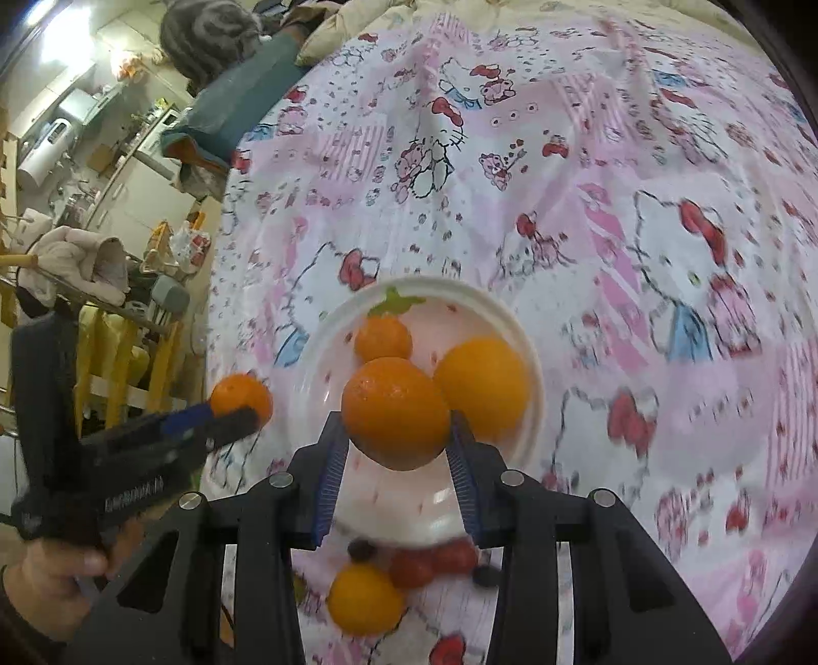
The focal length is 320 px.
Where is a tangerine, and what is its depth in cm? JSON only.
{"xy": [382, 335], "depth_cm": 23.2}
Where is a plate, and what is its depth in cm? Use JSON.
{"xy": [407, 509], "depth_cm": 20.1}
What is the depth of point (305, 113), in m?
0.364
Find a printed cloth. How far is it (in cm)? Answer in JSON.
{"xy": [614, 174], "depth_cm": 19.4}
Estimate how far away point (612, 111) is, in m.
0.199
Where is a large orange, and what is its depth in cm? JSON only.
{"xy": [393, 409], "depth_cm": 9.7}
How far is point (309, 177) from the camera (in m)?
0.350
